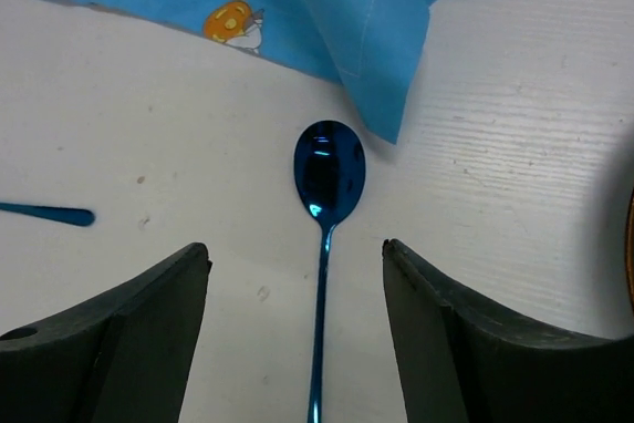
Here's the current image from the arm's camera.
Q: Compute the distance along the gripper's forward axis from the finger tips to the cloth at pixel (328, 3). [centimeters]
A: The cloth at pixel (328, 3): 11.8 centimeters.
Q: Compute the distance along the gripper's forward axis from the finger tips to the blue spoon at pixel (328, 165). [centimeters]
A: The blue spoon at pixel (328, 165): 7.6 centimeters.
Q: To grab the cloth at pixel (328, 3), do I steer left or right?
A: Confirmed: right.
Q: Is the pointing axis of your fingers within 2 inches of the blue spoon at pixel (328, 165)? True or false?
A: True.
